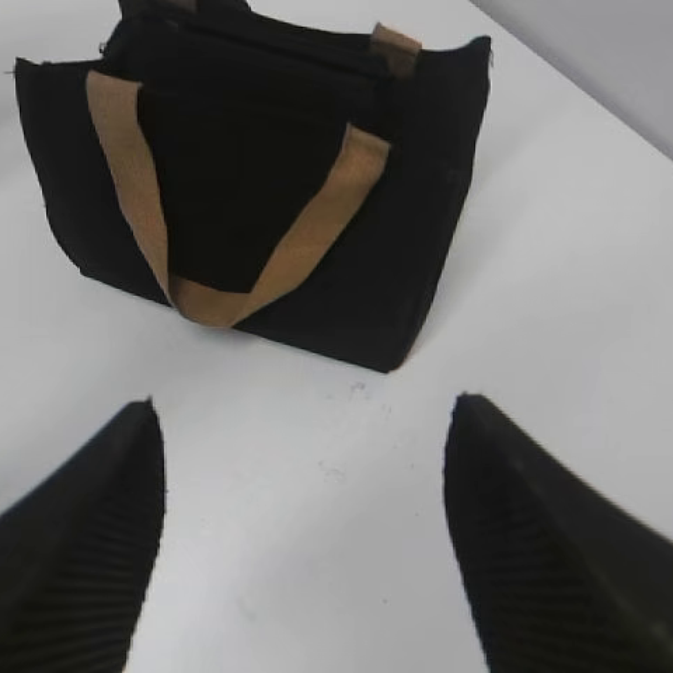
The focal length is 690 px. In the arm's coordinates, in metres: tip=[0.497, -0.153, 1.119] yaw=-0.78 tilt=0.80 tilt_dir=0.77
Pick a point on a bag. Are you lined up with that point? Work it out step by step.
Bag: pixel (255, 168)
Going straight down, the gripper lands at: (287, 544)
Error right in the image ≈ -0.019 m
Error up in the image ≈ 0.178 m
Image right, in the arm's axes = (cos(yaw), sin(yaw)) = (cos(-0.78), sin(-0.78)) = (0.711, -0.703)
Image up, in the arm's axes = (-sin(yaw), cos(yaw)) = (0.703, 0.711)
Move = error right · image right + error up · image up = -0.019 · (0.711, -0.703) + 0.178 · (0.703, 0.711) = (0.112, 0.140) m
New position = tip + move = (0.497, -0.153) + (0.112, 0.140) = (0.609, -0.013) m
Length of the move = √(0.112² + 0.140²) = 0.179 m
Lined up (within 0.02 m)? 0.179 ≥ 0.02, so no
